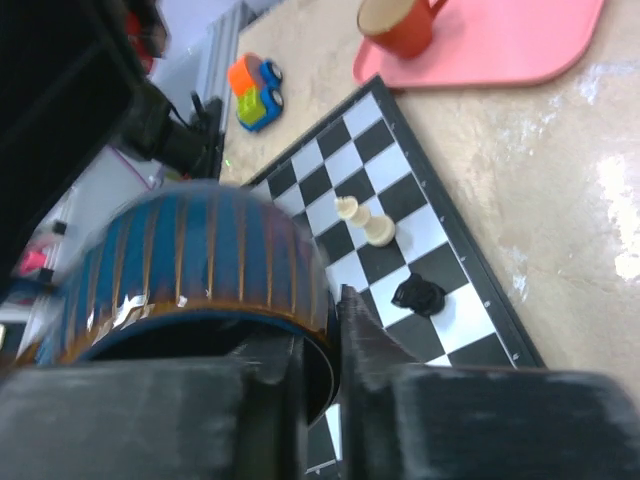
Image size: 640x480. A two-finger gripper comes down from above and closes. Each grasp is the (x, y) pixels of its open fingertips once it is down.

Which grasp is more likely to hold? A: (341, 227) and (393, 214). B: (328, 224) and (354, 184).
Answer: A

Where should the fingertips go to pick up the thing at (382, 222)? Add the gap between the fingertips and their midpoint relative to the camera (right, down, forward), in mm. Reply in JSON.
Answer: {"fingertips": [[353, 242], [381, 199]], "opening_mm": 38, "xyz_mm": [30, -18, 296]}

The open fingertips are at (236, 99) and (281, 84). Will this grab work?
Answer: Yes

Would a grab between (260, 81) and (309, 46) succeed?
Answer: No

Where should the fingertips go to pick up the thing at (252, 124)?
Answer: [[234, 114], [283, 76]]

